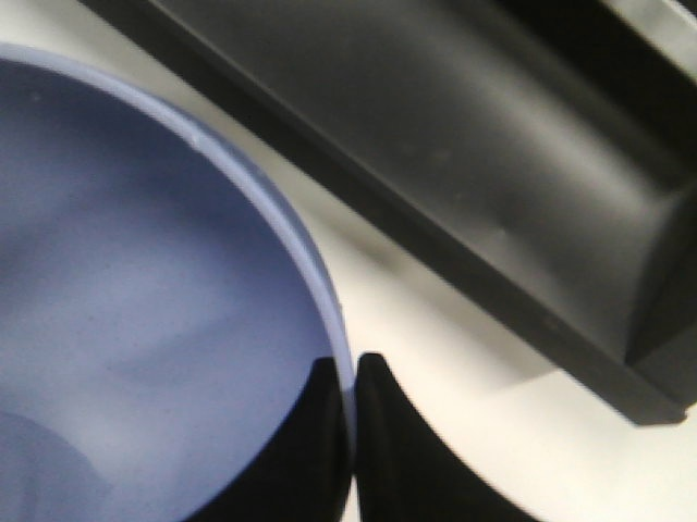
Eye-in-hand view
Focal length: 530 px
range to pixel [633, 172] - 30.5 cm.
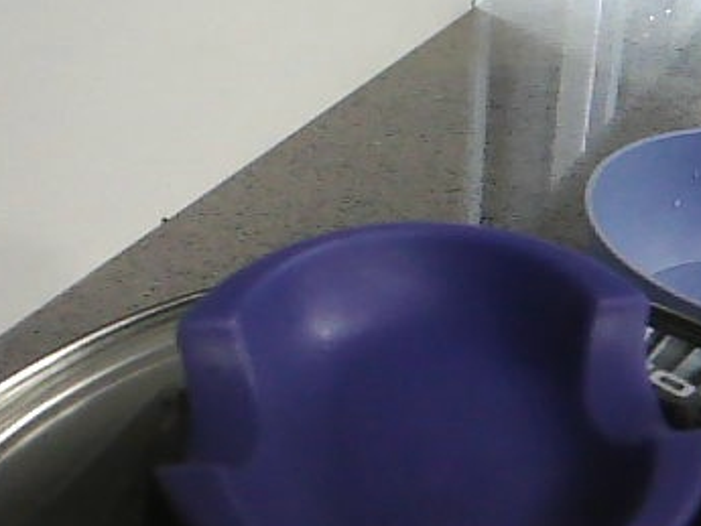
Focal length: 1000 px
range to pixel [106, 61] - 42.7 cm.
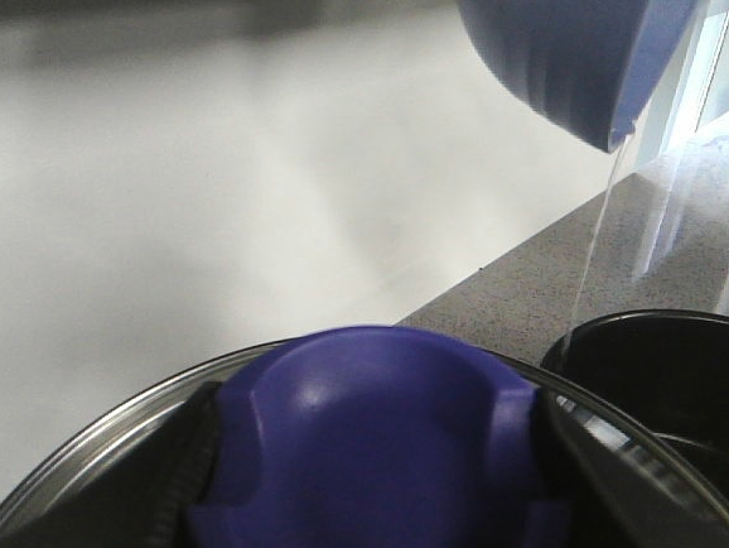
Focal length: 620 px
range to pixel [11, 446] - 32.9 cm.
